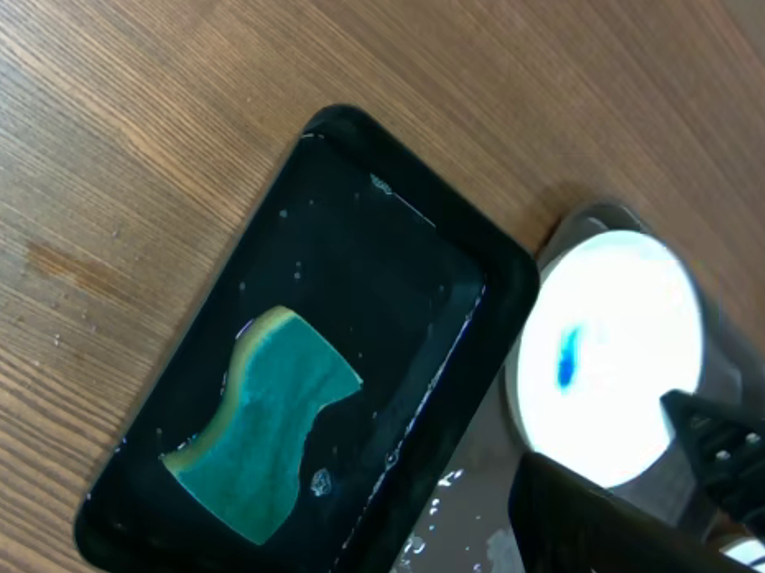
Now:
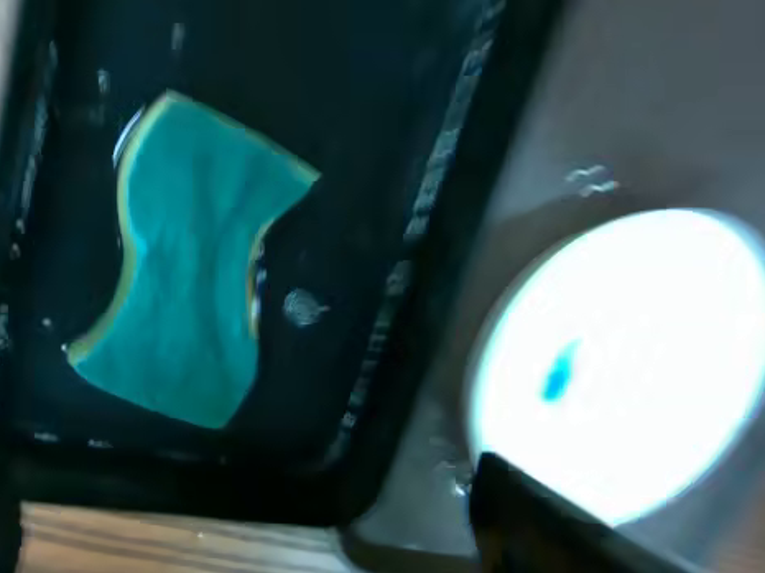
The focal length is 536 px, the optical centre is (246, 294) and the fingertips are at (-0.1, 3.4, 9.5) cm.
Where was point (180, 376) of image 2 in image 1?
[247, 498]
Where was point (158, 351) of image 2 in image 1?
[239, 476]
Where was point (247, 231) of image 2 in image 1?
[315, 408]
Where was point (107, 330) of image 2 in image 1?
[205, 453]
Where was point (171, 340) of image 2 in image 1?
[251, 470]
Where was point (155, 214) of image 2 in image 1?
[266, 382]
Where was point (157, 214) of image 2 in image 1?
[267, 382]
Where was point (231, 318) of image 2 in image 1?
[289, 464]
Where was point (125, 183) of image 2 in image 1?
[247, 357]
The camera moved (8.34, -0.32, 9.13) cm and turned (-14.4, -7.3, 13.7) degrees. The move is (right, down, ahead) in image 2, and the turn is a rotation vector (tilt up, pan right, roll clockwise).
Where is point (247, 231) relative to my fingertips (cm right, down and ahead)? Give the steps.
In image 1: (315, 408)
Lens distortion: small
With the camera's turn undone = (315, 408) rotated by (14.4, 7.3, -13.7) degrees = (393, 246)
Shift in x = 393 − 247 = 146 px
Pixels from centre = 393 − 246 = 147 px
Depth = (focal length × move right − pixels from centre × move ahead) ÷ shift = (536 × 8.34 − 147 × 9.13) ÷ 146 = (4470.24 − 1342.11) ÷ 146 = 3128.13 ÷ 146 = 21.4 cm
Right of the camera = (x − centre x) × depth ÷ focal length = (247 − 246) × 21.4 ÷ 536 = 0.0 cm
Down from the camera = (y − centre y) × depth ÷ focal length = (231 − 294) × 21.4 ÷ 536 = -2.5 cm
Offset = (right, down, depth) − fingertips = (0.0, -2.5, 21.4) − (-0.1, 3.4, 9.5) = (0.1, -5.9, 11.9) cm
Between the fingers? no
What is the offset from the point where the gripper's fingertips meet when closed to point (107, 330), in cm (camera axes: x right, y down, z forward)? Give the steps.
In image 1: (205, 453)
Lens distortion: small
With the camera's turn undone = (205, 453) rotated by (14.4, 7.3, -13.7) degrees = (295, 312)
Shift in x = 295 − 107 = 188 px
Pixels from centre = 295 − 246 = 49 px
Depth = (focal length × move right − pixels from centre × move ahead) ÷ shift = (536 × 8.34 − 49 × 9.13) ÷ 188 = (4470.24 − 447.37) ÷ 188 = 4022.87 ÷ 188 = 21.4 cm
Right of the camera = (x − centre x) × depth ÷ focal length = (107 − 246) × 21.4 ÷ 536 = -5.5 cm
Down from the camera = (y − centre y) × depth ÷ focal length = (330 − 294) × 21.4 ÷ 536 = 1.4 cm
Offset = (right, down, depth) − fingertips = (-5.5, 1.4, 21.4) − (-0.1, 3.4, 9.5) = (-5.4, -2.0, 11.9) cm
Between the fingers? no
